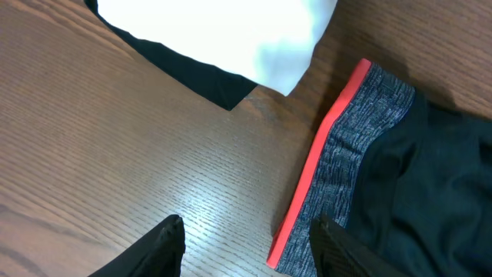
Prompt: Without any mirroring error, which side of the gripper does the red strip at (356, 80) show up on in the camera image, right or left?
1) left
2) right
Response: 2)

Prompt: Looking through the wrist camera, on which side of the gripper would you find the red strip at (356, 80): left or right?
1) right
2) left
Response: 1)

